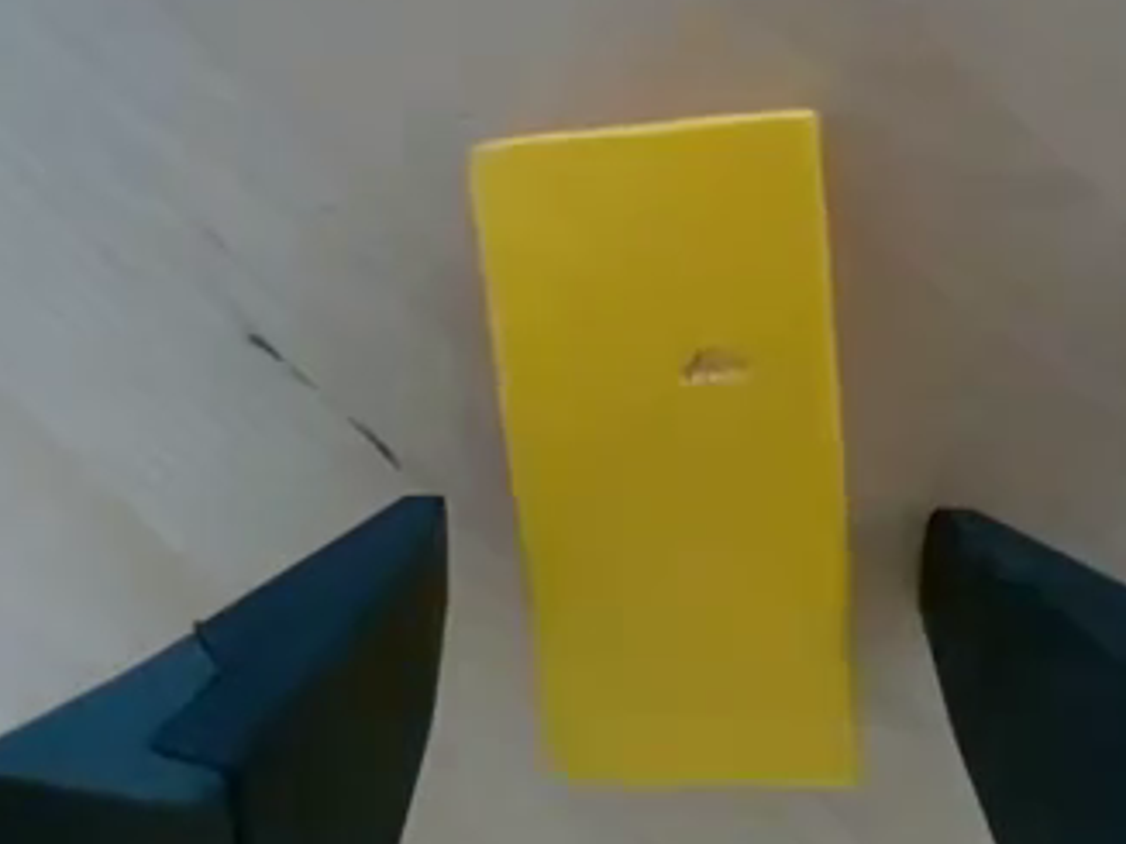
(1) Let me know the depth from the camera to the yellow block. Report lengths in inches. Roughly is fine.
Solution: It's about 4 inches away.
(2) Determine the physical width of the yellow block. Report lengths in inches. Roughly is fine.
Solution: roughly 1 inch
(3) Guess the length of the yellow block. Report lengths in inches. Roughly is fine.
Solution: 2 inches.
